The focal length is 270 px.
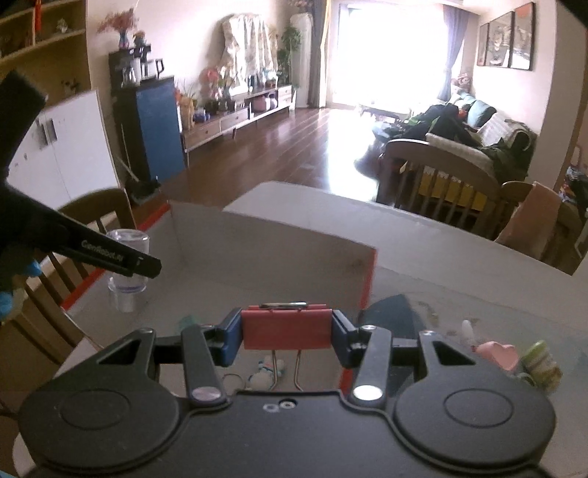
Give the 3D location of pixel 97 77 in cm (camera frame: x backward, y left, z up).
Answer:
(-134.5, 143.2, 133.6)

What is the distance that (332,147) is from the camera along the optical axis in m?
2.73

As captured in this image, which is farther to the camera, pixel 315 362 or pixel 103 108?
pixel 103 108

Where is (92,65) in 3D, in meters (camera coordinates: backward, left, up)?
(-1.246, 1.443, 1.397)

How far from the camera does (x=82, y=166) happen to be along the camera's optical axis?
1.30 metres

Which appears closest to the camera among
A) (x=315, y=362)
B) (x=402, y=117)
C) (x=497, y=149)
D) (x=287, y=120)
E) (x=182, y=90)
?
(x=315, y=362)

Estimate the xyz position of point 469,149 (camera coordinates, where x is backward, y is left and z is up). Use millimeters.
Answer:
(-1346, -1122, 665)

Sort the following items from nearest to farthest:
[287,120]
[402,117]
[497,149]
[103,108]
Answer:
[497,149] < [103,108] < [402,117] < [287,120]

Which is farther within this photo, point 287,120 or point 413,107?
point 287,120

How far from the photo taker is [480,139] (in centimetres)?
168.9

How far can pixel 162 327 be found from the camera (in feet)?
1.01

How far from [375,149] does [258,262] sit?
2.77 meters

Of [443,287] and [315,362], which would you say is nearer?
[315,362]

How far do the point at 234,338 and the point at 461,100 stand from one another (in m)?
3.79

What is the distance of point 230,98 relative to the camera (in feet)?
8.44

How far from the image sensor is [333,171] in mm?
2299

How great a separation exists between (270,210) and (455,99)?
377.1 cm

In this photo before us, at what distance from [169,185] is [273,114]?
7.587 ft

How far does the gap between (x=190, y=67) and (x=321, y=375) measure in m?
2.94

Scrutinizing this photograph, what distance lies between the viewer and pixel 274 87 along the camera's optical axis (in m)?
3.27

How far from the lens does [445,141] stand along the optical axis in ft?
4.60

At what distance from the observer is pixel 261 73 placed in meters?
3.06

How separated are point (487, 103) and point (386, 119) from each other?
4.254 feet
